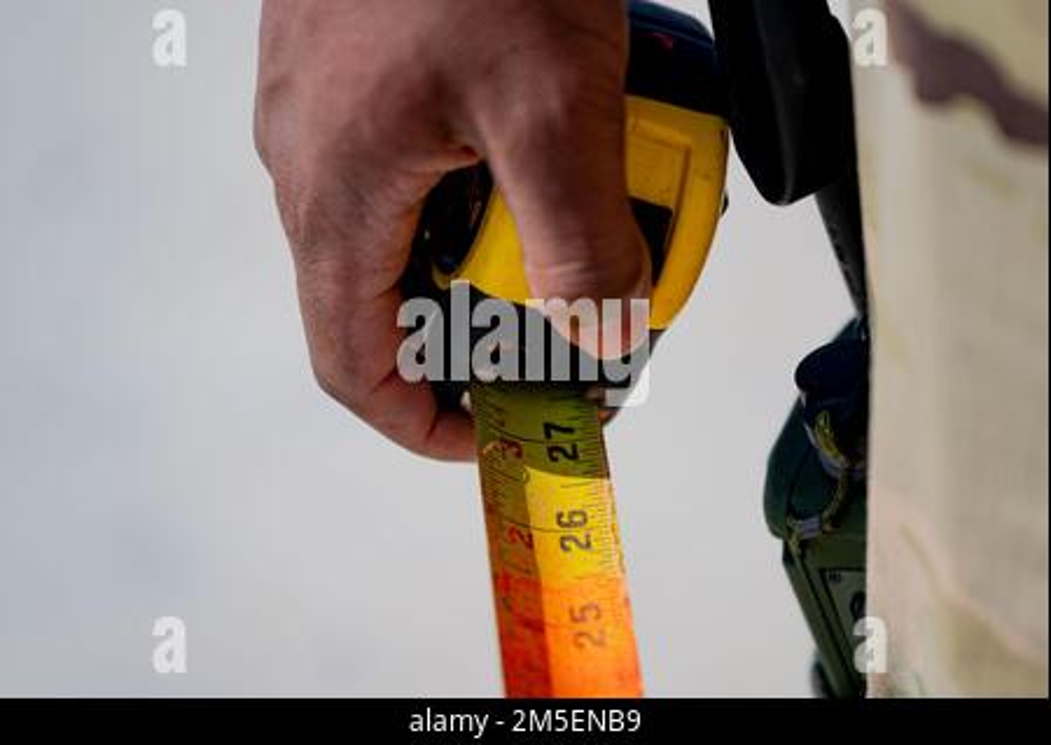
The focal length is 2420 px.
How far is the yellow measuring tape seen at (557, 416) from where the picture was taken? [cm] Just the number. -> 63.5
How far is the spot at pixel (568, 33) from where the picture was taken? [cm] Just the number. -> 53.2
How far is the spot at pixel (358, 279) from where the picture was taken? [cm] Just the number. -> 61.0
How far is the spot at pixel (841, 377) from where the picture was taken? [cm] Just the number. -> 64.9
How far is the spot at pixel (505, 248) from where the picture was taken? [cm] Just the number. -> 59.8
From the spot at pixel (505, 248), how far is the yellow measuring tape seen at (557, 416)? [cm] Just the number. -> 5.7
